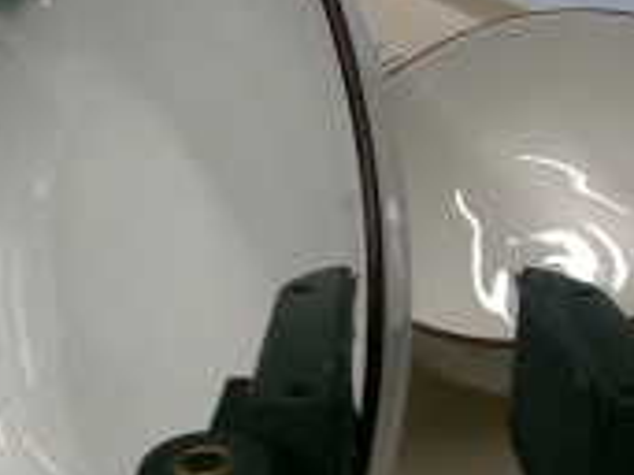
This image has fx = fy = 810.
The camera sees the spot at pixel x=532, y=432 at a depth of 9.2 cm.
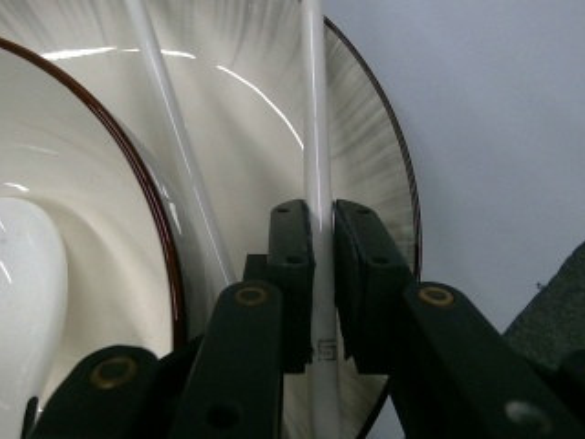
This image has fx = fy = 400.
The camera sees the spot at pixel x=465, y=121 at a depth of 14.3 cm.
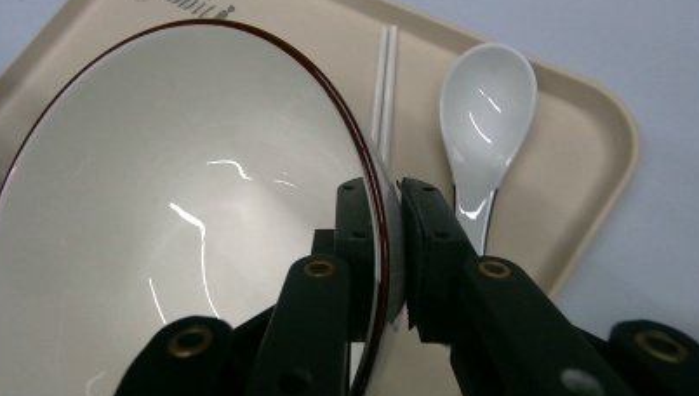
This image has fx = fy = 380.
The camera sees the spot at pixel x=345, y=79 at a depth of 21.5 cm.
